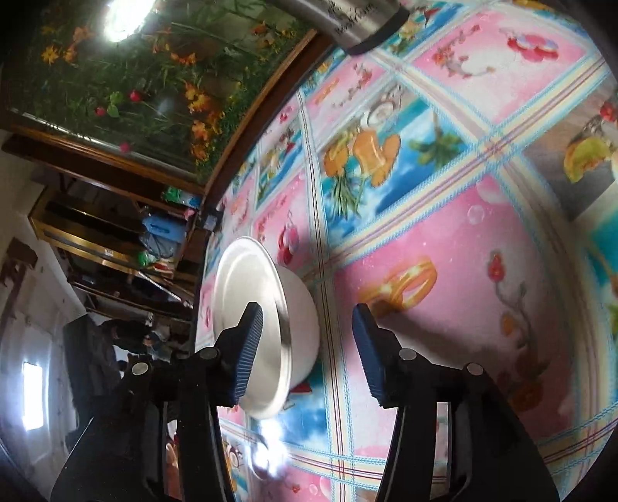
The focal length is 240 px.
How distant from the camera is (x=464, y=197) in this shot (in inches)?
4.11

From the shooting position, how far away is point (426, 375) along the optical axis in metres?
0.06

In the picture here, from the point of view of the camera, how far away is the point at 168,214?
157.8 centimetres

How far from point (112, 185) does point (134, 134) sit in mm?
434

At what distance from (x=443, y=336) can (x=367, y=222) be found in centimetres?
9.4

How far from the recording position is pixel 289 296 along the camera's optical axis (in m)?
0.14

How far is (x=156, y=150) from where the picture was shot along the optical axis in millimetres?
1176

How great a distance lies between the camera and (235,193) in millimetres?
533

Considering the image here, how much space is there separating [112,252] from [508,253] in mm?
2483

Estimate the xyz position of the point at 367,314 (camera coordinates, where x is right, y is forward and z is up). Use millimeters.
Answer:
(29, 105, -29)

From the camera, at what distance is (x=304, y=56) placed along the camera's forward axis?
786 mm

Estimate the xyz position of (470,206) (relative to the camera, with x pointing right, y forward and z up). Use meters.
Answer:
(0.085, 0.100, 0.024)

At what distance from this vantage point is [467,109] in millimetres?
108

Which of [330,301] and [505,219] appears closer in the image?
[505,219]

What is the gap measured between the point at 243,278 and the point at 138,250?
2.24 m

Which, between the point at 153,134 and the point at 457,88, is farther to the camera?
the point at 153,134

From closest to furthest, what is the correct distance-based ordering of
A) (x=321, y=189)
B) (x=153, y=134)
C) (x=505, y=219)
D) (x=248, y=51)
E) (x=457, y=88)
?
(x=505, y=219), (x=457, y=88), (x=321, y=189), (x=248, y=51), (x=153, y=134)

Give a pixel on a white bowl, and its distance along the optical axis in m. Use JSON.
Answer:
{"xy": [303, 320], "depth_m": 0.140}
